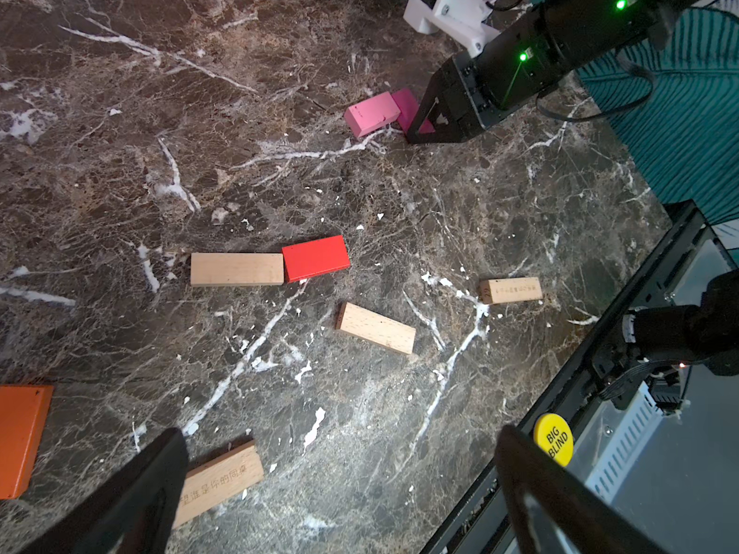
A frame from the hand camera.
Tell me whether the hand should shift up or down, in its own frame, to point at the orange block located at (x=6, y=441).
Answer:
down
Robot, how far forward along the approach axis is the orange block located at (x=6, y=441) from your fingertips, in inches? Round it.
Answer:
3in
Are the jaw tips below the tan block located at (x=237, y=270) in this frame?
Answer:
yep
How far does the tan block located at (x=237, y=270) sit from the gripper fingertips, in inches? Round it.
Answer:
8in
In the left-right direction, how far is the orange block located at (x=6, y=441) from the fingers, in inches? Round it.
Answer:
left by 8in
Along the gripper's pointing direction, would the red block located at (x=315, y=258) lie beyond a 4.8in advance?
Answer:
yep
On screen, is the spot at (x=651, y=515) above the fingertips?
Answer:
nope
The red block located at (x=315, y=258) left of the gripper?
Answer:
yep
